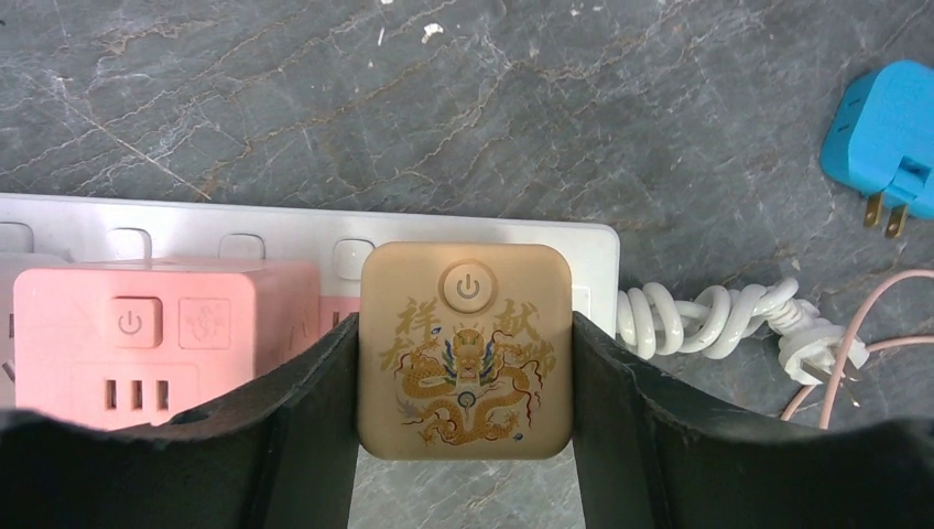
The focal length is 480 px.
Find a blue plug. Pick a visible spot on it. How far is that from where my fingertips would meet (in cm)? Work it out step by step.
Where the fingertips would meet: pixel (468, 325), depth ≈ 14.9 cm
Blue plug: pixel (877, 154), depth ≈ 20.6 cm
Ahead = object depth - fingertip depth = 20.6 - 14.9 = 5.7 cm
Right of the fingertips ≈ 17.8 cm
Down from the fingertips ≈ -6.7 cm
Distance = √(ahead² + right² + down²) = √(5.7² + 17.8² + (-6.7)²) = 19.9 cm
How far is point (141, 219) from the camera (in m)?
0.175
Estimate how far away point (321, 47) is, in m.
0.207
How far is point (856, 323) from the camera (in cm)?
19.3
